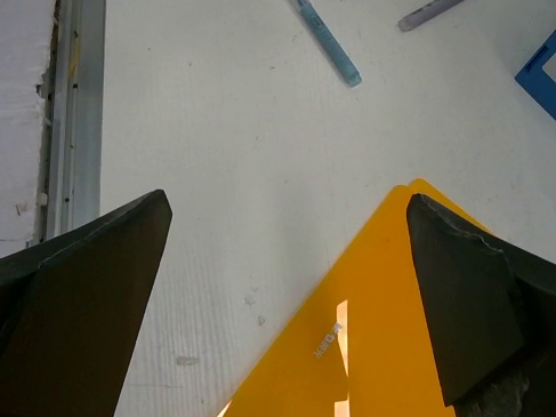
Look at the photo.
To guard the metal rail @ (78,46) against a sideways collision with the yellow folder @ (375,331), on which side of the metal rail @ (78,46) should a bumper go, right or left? right
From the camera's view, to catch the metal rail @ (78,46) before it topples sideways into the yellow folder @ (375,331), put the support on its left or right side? right
